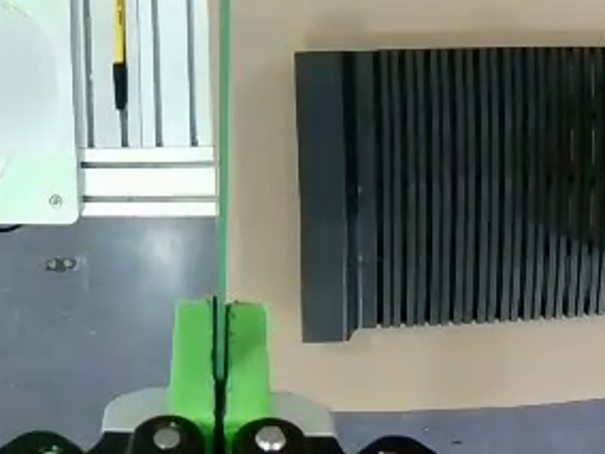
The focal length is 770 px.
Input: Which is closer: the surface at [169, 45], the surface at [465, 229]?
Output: Looks like the surface at [465, 229].
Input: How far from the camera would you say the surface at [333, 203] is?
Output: Roughly 456 mm.
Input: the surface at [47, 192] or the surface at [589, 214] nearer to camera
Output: The surface at [589, 214], it seems.
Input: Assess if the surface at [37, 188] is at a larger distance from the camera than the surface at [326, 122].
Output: yes
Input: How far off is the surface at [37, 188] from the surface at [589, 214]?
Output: About 437 mm apart.
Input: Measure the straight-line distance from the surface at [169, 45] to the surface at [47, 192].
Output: Best guess: 162 mm.
